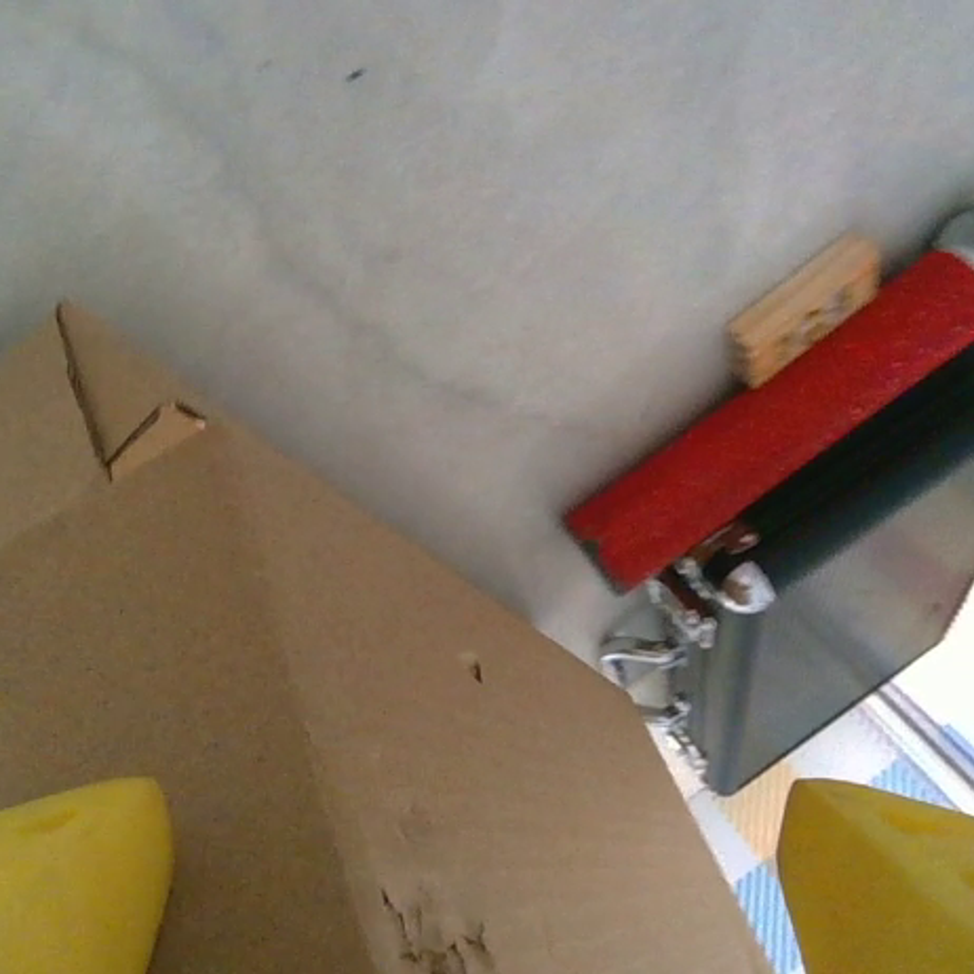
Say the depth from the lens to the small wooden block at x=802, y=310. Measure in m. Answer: Around 0.303 m.
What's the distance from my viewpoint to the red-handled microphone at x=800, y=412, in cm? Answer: Approximately 31.8 cm.
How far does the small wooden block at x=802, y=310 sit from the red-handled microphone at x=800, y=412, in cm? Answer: roughly 3.9 cm
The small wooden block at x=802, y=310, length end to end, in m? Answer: Probably 0.066 m.
